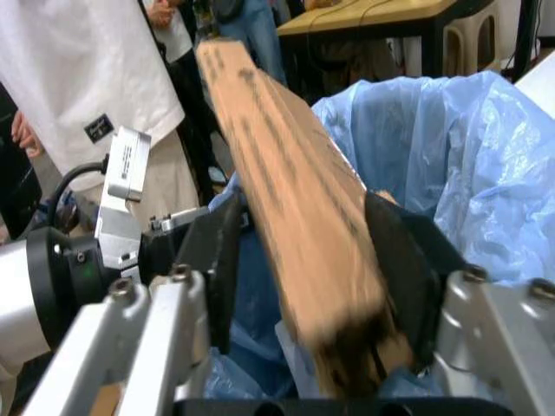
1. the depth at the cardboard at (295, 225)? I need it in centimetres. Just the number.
13.7
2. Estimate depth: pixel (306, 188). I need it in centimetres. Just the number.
14.7
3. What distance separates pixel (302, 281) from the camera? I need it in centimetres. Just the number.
12.4
